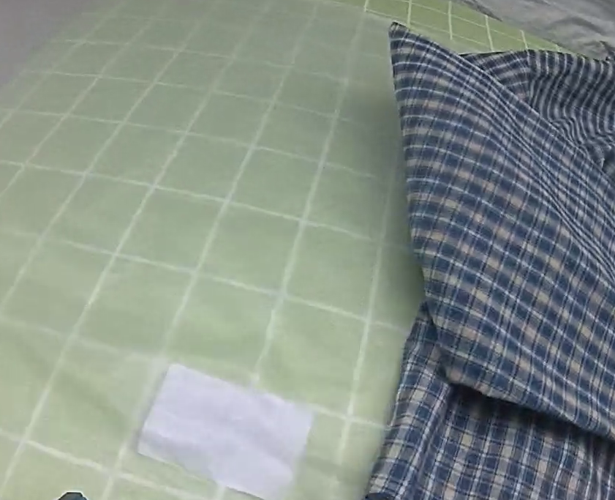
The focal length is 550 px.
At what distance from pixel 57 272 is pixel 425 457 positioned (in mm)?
172

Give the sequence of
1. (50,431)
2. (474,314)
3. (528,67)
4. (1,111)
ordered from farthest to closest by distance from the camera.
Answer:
(528,67) > (1,111) > (474,314) > (50,431)

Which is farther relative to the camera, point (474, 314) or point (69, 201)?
point (69, 201)

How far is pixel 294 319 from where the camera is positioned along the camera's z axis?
0.737ft

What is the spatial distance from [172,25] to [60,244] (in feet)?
0.742

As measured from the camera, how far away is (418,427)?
0.194 m

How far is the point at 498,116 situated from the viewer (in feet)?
0.887

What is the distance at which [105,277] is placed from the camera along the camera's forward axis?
0.225 metres

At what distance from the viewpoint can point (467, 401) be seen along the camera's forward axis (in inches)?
8.23

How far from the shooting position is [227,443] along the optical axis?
0.607 ft

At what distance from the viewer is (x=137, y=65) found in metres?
0.341

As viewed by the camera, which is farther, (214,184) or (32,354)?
(214,184)

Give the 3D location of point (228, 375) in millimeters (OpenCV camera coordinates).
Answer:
(-30, 48, 203)

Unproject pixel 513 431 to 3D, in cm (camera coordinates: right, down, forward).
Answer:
(8.6, 6.9, 20.3)

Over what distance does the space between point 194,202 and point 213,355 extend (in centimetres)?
8.5

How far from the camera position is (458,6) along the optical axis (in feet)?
1.632

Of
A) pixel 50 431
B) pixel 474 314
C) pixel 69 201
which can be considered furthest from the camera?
pixel 69 201

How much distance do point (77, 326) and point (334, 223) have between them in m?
0.128

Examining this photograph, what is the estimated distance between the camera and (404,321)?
9.19 inches

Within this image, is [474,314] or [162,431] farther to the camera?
[474,314]

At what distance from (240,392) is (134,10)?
0.338 m

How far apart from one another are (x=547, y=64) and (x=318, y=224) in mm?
229

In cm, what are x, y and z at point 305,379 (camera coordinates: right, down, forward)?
(-0.1, 5.0, 20.7)
